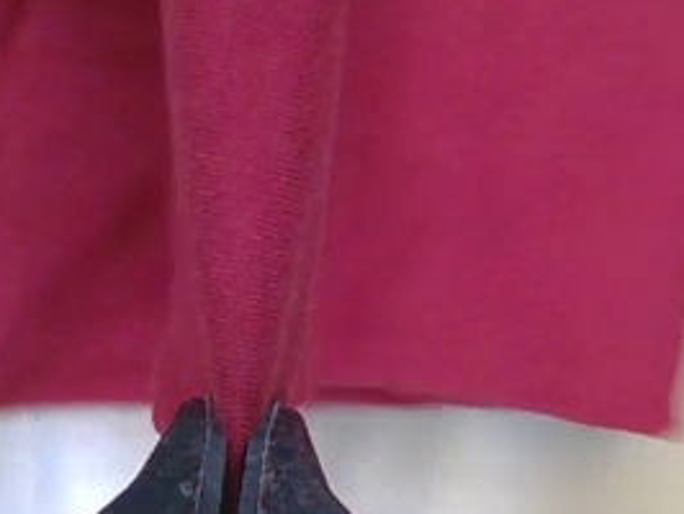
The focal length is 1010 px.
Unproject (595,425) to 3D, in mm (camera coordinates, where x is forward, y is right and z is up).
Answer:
(261, 65, -44)

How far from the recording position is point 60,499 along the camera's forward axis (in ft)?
0.825

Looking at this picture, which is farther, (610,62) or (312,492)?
(610,62)

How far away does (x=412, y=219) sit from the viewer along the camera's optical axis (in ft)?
0.829

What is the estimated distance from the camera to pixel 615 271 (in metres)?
0.261

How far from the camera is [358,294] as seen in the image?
0.251 metres

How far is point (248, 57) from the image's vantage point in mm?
157

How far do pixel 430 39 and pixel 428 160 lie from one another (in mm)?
29

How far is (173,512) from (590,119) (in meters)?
0.190

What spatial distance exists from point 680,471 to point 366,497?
0.297ft

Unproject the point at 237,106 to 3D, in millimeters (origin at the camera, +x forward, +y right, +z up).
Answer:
(156, -16, 23)

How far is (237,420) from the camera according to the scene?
0.132 m

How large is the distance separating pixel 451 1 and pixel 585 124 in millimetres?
46

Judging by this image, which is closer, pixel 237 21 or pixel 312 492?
pixel 312 492

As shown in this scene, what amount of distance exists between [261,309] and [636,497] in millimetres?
177

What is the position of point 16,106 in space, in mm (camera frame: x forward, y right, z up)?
(235, -77, 35)

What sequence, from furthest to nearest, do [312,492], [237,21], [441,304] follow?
[441,304]
[237,21]
[312,492]

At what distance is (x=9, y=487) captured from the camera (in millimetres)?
249

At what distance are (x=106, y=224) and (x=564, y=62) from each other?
12.0cm

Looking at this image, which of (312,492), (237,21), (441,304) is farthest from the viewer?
(441,304)

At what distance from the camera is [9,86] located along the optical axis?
234mm

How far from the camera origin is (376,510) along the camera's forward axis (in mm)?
269
